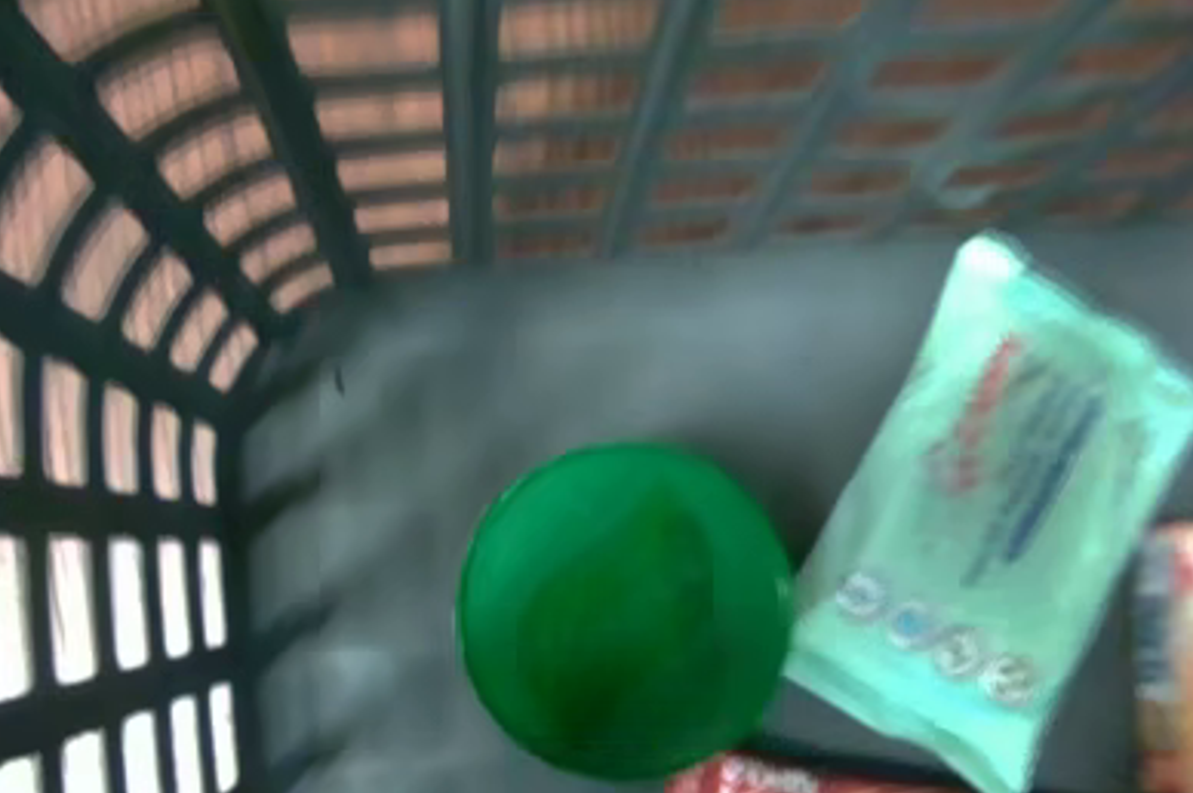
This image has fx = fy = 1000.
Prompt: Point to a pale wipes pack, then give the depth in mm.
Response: (1003, 517), 259 millimeters

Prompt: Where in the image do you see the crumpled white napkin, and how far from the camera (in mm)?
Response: no crumpled white napkin in this image

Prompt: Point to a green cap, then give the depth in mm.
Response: (628, 607), 190 millimeters

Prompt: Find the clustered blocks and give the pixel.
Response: not found

